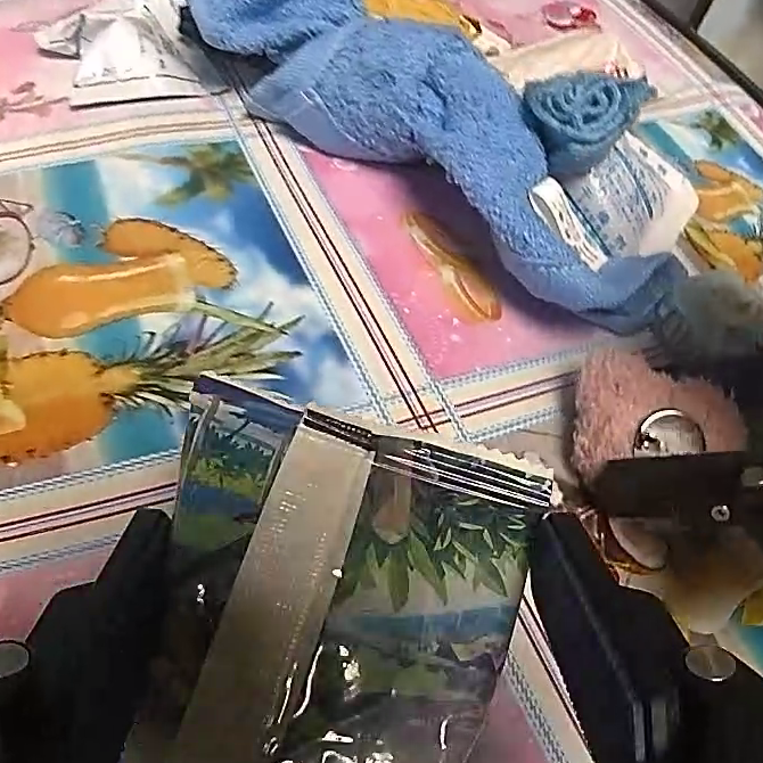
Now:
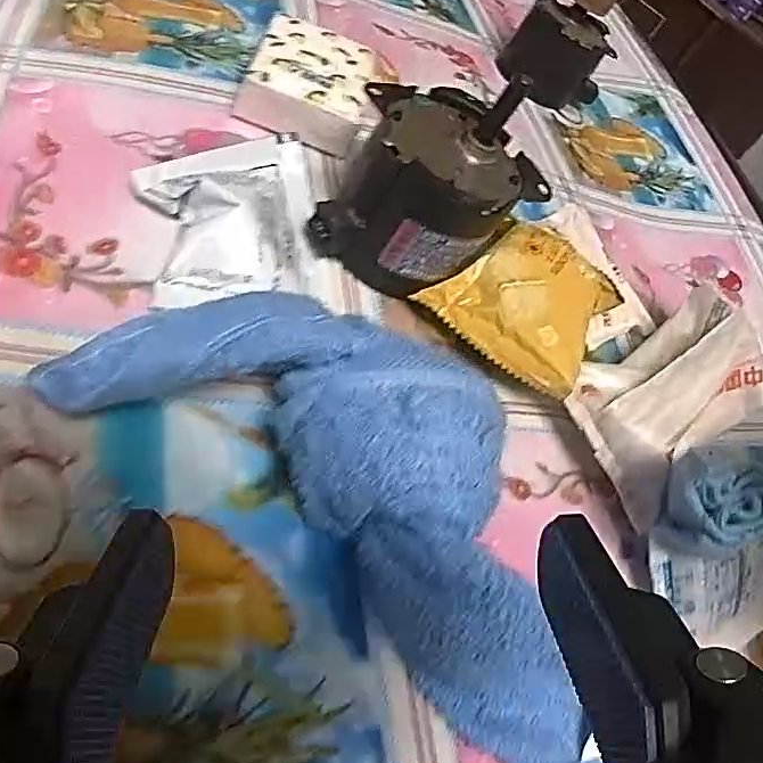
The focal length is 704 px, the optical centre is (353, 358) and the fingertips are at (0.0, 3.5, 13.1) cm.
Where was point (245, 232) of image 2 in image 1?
[129, 41]
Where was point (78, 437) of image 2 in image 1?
[30, 195]
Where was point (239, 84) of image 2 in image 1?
out of view
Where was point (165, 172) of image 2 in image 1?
[58, 26]
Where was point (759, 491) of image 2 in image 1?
[599, 87]
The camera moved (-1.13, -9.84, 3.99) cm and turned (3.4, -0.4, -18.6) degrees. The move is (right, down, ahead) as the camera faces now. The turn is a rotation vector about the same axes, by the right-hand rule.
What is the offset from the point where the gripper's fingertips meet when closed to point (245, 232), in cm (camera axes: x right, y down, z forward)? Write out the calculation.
In image 1: (129, 41)
Lens distortion: too large to triangulate
Estimated depth ≈ 22.5 cm
Right of the camera = (x − centre x) × depth ÷ focal length = (245 − 353) × 22.5 ÷ 704 = -3.5 cm
Down from the camera = (y − centre y) × depth ÷ focal length = (232 − 358) × 22.5 ÷ 704 = -4.0 cm
From the fingertips = (right, down, depth) − fingertips = (-3.5, -4.0, 22.5) − (0.0, 3.5, 13.1) = (-3.5, -7.5, 9.4) cm
If I closed now, would that point be between the fingertips? no
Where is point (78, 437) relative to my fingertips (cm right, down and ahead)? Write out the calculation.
In image 1: (30, 195)
Lens distortion: too large to triangulate
Estimated depth ≈ 18.5 cm
Right of the camera ≈ -7.7 cm
Down from the camera ≈ 2.2 cm
From the fingertips = (right, down, depth) − fingertips = (-7.7, 2.2, 18.5) − (0.0, 3.5, 13.1) = (-7.7, -1.3, 5.4) cm
If I closed now, would that point be between the fingertips? no
